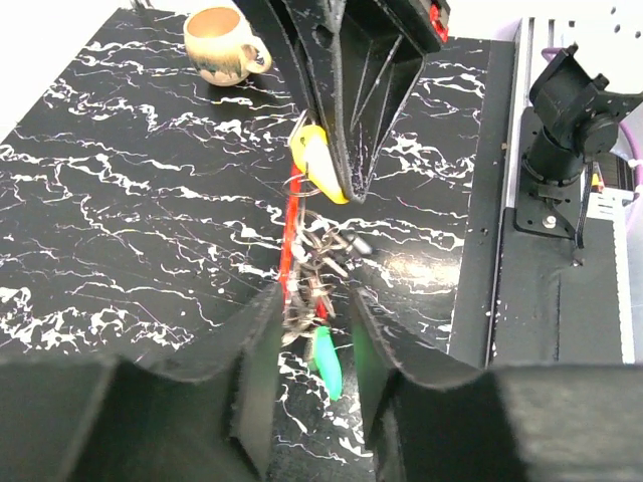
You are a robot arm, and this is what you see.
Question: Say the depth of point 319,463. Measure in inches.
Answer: It's 14.2 in away.

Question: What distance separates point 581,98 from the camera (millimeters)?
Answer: Point 581,98 sits about 361 mm away.

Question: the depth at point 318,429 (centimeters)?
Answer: Maybe 37.4 cm.

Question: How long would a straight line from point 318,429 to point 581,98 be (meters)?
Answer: approx 0.398 m

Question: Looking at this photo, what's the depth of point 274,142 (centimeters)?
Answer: I'd estimate 55.6 cm.

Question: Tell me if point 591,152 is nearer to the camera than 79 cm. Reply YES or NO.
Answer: YES

